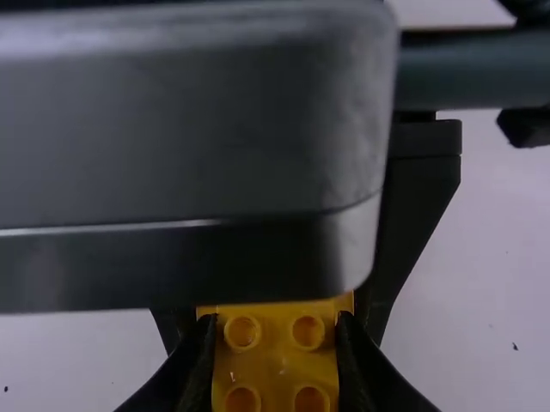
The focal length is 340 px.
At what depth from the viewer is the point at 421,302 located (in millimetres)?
143

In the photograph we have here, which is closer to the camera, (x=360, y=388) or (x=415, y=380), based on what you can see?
(x=360, y=388)

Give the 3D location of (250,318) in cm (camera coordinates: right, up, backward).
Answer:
(-0.7, -2.8, -8.6)

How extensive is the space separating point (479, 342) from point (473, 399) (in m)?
0.02

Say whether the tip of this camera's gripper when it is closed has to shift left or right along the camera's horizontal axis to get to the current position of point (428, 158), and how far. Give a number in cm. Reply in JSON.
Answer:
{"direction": "right", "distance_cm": 3.5}

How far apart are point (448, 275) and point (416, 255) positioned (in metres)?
0.07

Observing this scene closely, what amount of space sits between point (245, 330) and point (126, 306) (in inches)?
1.68

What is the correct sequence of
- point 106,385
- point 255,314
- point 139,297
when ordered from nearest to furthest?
point 139,297, point 255,314, point 106,385

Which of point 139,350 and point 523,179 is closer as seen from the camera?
point 139,350

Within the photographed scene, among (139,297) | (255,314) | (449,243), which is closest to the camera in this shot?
(139,297)

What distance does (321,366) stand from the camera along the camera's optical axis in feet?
0.27

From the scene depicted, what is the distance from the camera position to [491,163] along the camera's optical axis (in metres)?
0.17

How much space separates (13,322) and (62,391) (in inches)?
1.46

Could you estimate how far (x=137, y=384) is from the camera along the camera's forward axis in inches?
5.20

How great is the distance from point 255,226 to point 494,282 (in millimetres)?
143

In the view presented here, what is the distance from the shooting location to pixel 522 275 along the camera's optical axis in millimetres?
147

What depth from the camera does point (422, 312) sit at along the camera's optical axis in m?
0.14

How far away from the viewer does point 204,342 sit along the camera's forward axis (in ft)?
0.25

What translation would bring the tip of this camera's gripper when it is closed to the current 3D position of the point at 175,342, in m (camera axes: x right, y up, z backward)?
(-0.033, -0.008, -0.013)

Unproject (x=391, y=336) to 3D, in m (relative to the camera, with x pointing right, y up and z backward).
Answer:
(0.048, -0.052, -0.139)

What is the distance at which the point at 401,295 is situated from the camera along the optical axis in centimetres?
14.5

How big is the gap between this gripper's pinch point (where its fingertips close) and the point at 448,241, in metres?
0.10

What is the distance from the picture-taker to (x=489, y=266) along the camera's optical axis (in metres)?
0.15

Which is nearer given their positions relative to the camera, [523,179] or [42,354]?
[42,354]

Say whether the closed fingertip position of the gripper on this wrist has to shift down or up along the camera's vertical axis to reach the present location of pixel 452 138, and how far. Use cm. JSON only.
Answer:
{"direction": "up", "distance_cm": 5.1}

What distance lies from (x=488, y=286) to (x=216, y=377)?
0.12 m

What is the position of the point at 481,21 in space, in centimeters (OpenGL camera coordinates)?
(12.5, 11.4, -20.2)
